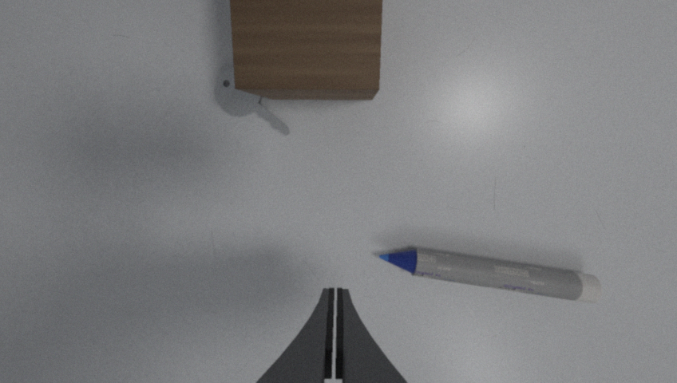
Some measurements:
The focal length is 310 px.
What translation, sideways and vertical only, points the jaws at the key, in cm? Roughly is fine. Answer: left 5 cm and up 8 cm
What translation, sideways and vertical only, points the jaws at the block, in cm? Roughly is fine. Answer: left 1 cm and up 9 cm
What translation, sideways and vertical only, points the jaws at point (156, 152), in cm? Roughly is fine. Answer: left 11 cm and up 5 cm
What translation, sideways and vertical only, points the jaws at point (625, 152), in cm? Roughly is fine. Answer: right 16 cm and up 5 cm
